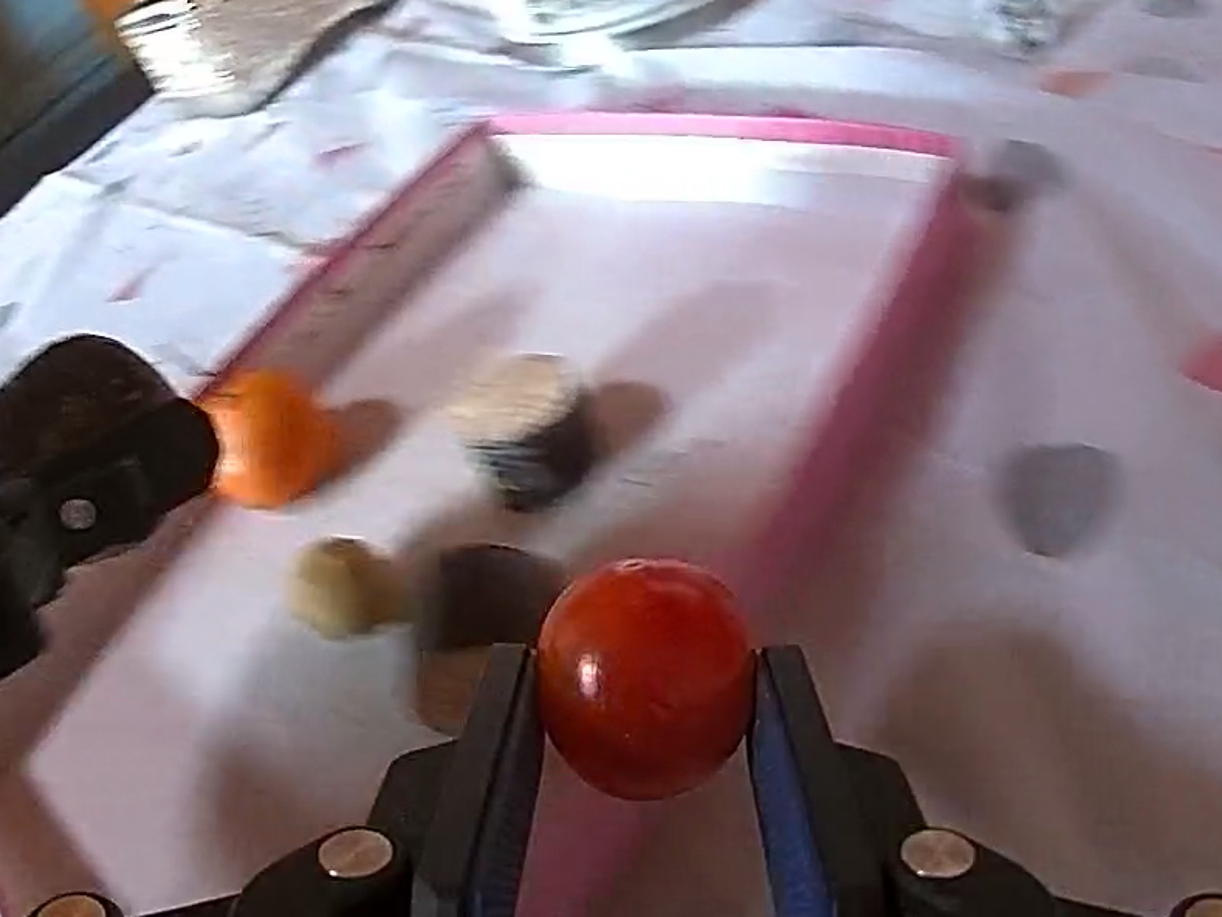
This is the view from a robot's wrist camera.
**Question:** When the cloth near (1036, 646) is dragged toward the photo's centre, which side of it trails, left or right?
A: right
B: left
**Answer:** A

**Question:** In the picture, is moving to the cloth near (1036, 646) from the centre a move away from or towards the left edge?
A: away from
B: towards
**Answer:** A

